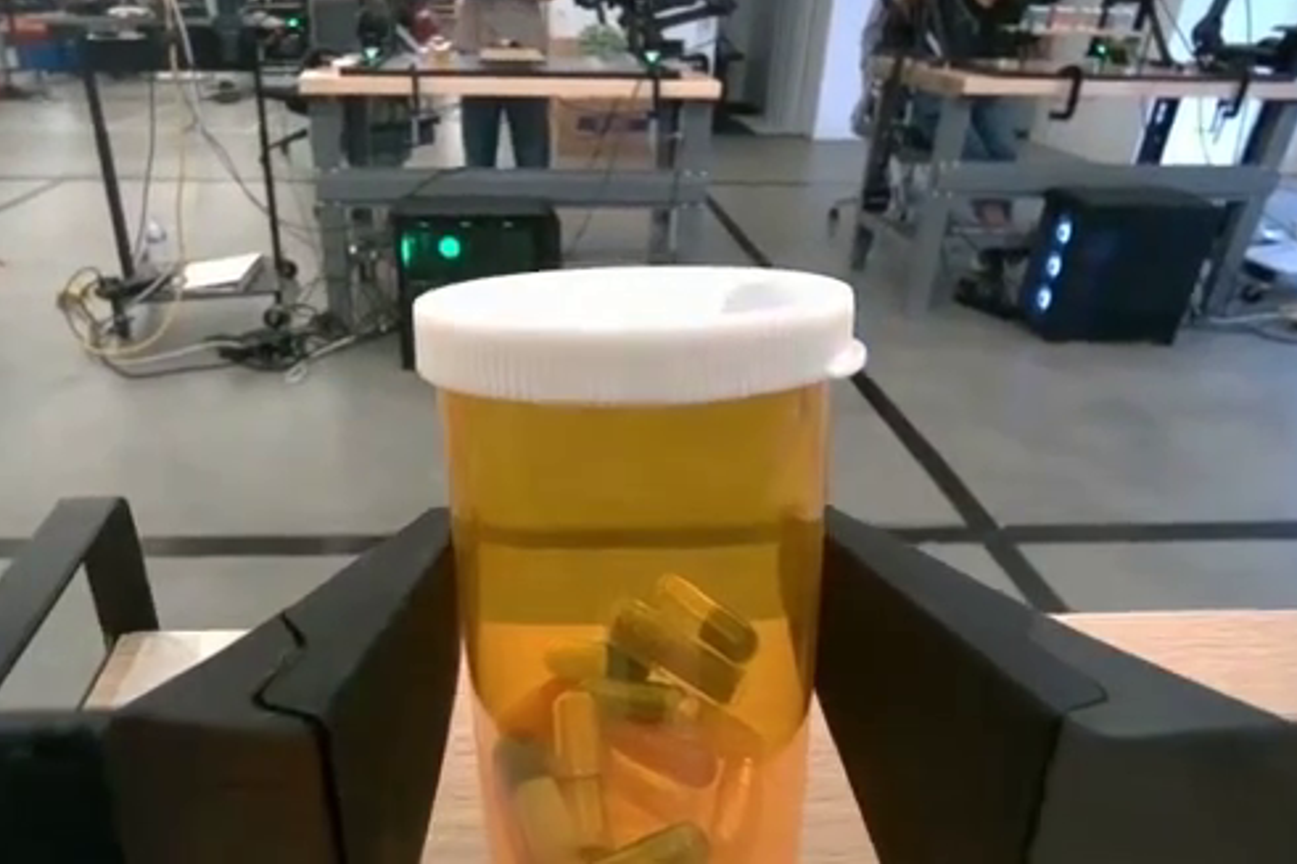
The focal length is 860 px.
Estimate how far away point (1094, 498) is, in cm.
204.9
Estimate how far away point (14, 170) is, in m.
4.533
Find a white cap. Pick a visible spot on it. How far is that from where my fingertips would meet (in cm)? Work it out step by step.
Where the fingertips would meet: at (626, 546), depth ≈ 11.0 cm
White cap: at (640, 334), depth ≈ 7.7 cm
Forward = object depth − fingertip depth = 7.7 − 11.0 = -3.3 cm
Right of the fingertips ≈ -0.2 cm
Down from the fingertips ≈ -2.5 cm
Straight-line distance = √(forward² + right² + down²) = √((-3.3)² + (-0.2)² + (-2.5)²) = 4.1 cm
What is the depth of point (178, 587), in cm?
171.2
